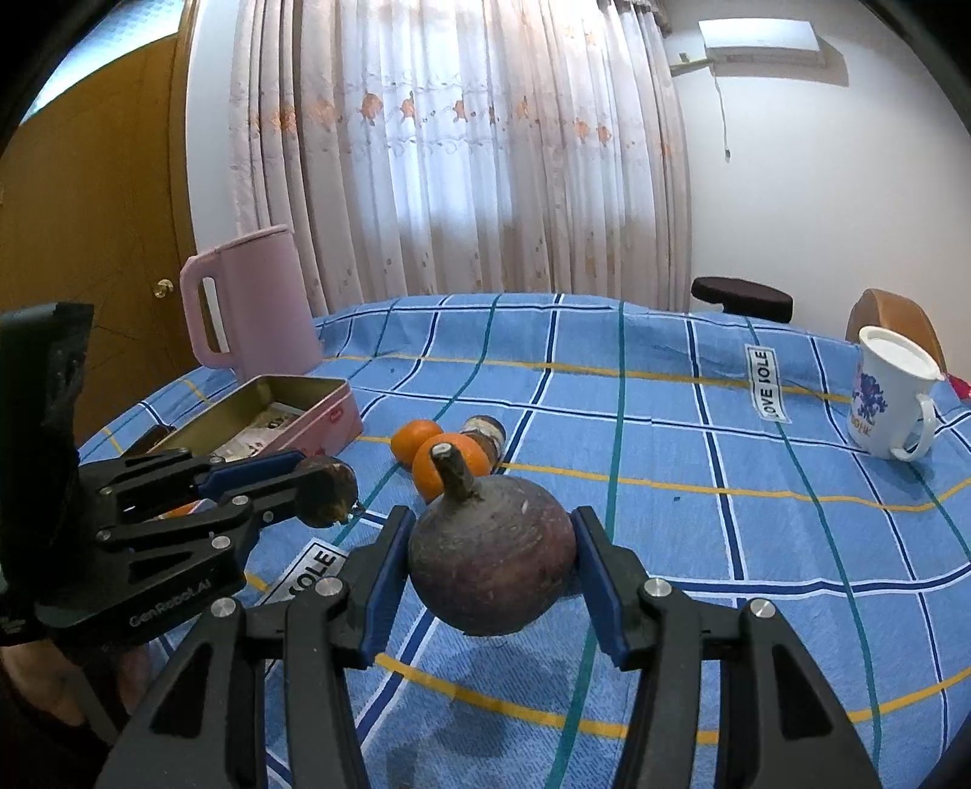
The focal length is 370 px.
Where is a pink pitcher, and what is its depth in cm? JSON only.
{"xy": [267, 321], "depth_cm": 42.1}
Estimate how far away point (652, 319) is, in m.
0.359
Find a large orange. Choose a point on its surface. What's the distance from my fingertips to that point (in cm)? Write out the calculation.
Where the fingertips would meet: pixel (492, 520), depth ≈ 12.9 cm
Large orange: pixel (409, 436), depth ≈ 25.9 cm
Ahead = object depth − fingertip depth = 25.9 − 12.9 = 13.0 cm
Right of the fingertips ≈ -5.7 cm
Down from the fingertips ≈ -2.3 cm
Total distance = √(ahead² + right² + down²) = √(13.0² + (-5.7)² + (-2.3)²) = 14.4 cm
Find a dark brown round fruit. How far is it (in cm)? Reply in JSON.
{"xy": [493, 546], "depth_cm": 8.8}
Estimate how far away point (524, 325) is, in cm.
41.6
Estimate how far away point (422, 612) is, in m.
0.163
